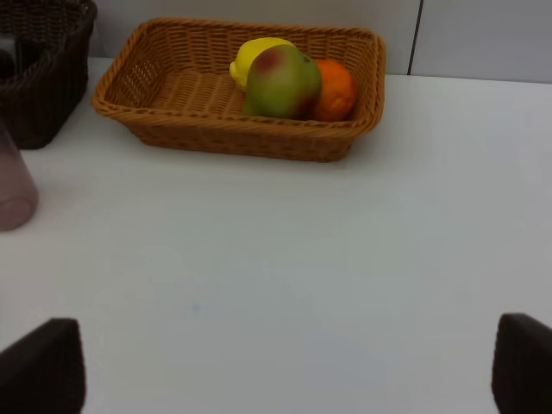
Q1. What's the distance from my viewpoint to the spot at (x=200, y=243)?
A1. ~50 centimeters

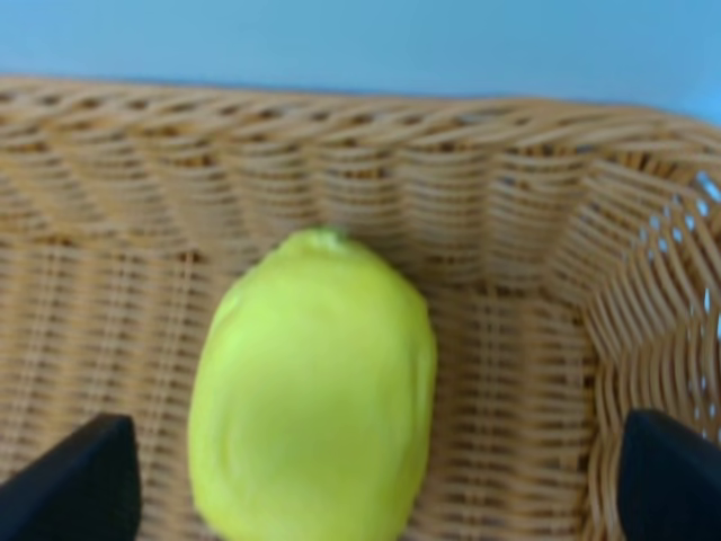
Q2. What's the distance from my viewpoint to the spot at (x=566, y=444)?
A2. ~20 centimeters

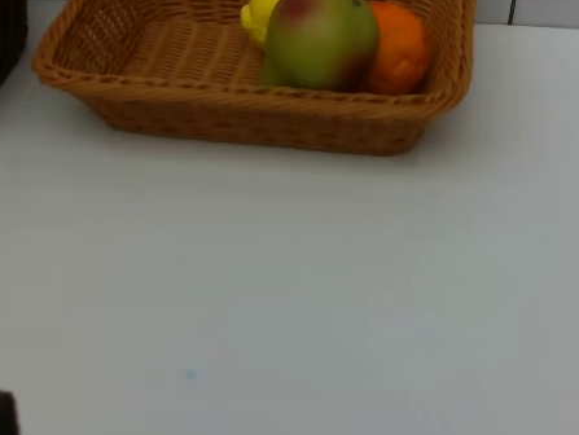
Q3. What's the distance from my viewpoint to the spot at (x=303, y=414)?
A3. ~43 centimeters

